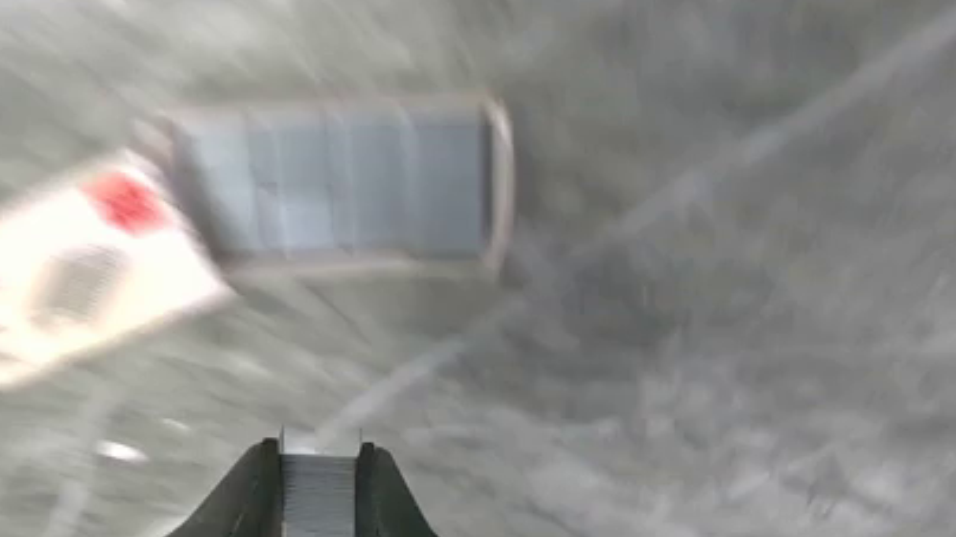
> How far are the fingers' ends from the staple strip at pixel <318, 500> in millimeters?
My estimate: 8 millimeters.
